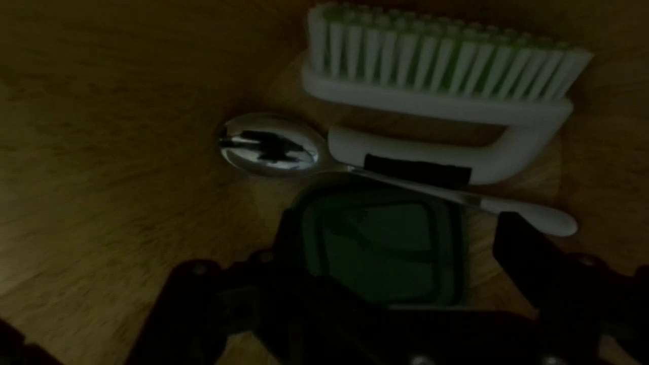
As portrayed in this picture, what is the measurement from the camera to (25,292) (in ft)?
0.418

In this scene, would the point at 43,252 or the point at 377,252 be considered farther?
the point at 377,252

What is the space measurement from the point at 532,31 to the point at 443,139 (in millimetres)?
57

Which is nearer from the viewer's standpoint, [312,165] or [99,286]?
[99,286]

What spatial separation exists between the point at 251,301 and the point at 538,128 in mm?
129

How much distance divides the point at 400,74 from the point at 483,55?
0.030 metres

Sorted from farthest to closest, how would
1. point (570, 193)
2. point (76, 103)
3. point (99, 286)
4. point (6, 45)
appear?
point (570, 193), point (99, 286), point (76, 103), point (6, 45)

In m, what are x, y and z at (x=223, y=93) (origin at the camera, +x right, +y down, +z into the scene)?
(-0.048, -0.042, 0.172)

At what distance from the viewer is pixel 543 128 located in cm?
15.1

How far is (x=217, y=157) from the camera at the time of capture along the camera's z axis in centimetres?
19.2

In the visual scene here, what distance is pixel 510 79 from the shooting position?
13.9 centimetres

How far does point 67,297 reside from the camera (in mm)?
139

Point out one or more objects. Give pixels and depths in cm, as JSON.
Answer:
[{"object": "silver spoon", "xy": [268, 147], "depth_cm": 18.0}, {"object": "green lid", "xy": [378, 249], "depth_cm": 19.5}, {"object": "white brush", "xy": [436, 102], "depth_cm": 14.5}]

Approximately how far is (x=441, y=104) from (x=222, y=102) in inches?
3.89

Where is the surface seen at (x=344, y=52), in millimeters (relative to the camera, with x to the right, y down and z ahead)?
(6, -50, 142)

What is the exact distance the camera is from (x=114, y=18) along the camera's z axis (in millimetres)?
111

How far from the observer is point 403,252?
0.636 feet

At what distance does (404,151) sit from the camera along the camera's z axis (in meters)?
0.174
